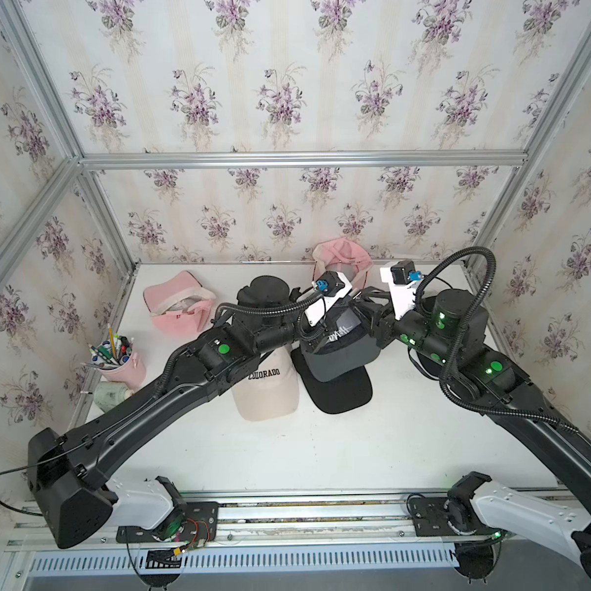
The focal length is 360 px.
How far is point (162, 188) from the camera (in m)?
1.07
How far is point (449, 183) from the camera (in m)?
1.07
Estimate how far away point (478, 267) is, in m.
1.26
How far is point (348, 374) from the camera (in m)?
0.85
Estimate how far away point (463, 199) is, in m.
1.11
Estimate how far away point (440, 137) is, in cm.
96.6
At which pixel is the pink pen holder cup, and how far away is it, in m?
(114, 357), 0.906 m
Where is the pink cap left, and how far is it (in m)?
(181, 305), 1.105 m
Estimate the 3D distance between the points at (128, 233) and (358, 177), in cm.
75.2
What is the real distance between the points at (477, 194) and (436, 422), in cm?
68.3
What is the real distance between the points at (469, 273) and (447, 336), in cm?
86.7
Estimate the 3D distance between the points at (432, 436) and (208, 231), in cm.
88.5
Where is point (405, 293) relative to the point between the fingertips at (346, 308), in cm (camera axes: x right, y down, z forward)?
8.0, -2.5, -8.3
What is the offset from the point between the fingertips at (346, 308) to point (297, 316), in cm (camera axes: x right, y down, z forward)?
-9.3, 1.1, -8.3
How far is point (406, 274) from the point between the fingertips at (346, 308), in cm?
13.9
